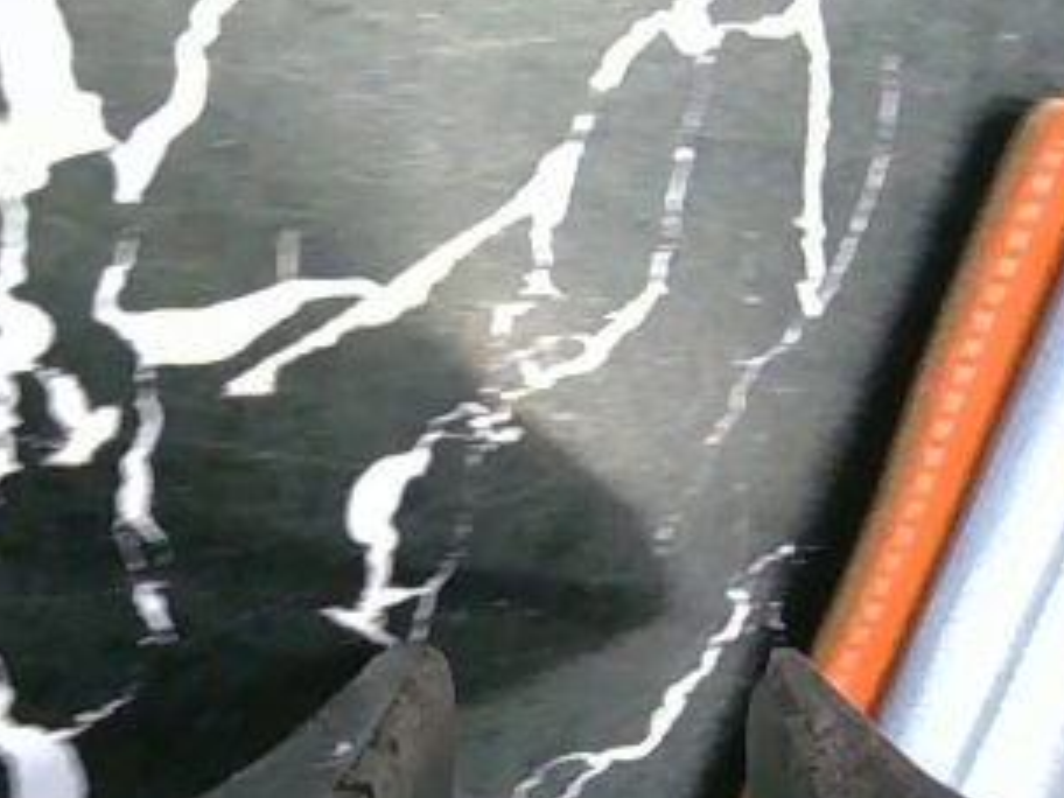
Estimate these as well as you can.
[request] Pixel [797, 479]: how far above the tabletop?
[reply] 0.0 centimeters.
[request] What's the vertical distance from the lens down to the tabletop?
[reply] 12.5 centimeters.
